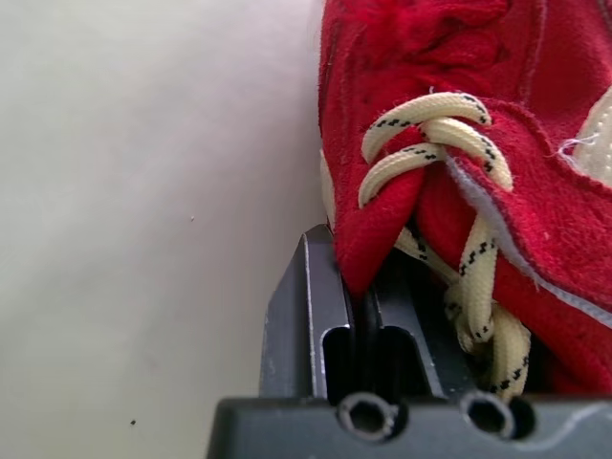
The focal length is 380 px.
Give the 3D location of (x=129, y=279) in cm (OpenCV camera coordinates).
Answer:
(-4.9, 1.4, 10.2)

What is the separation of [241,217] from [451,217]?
66 mm

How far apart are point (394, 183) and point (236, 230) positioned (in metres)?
0.059

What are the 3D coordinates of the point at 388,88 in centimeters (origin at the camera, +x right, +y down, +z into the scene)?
(1.6, -2.8, 7.4)

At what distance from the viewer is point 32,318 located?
0.098m

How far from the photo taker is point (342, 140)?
7.9 cm

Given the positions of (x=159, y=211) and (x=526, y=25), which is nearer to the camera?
(x=526, y=25)

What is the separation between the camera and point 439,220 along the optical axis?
2.43 inches

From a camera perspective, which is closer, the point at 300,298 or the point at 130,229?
the point at 300,298

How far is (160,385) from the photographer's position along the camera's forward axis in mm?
98

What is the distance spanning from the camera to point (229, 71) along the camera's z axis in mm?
123

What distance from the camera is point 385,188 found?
0.063 meters

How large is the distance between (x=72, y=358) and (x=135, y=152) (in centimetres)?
6.0

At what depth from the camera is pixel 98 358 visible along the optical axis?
0.097 metres

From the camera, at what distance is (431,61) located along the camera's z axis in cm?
7.4

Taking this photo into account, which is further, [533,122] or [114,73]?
[114,73]

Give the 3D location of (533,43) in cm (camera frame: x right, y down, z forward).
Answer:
(4.5, -3.7, 7.4)

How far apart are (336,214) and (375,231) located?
11 millimetres

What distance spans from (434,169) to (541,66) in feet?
0.113

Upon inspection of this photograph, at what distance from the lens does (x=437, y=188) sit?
0.207 ft
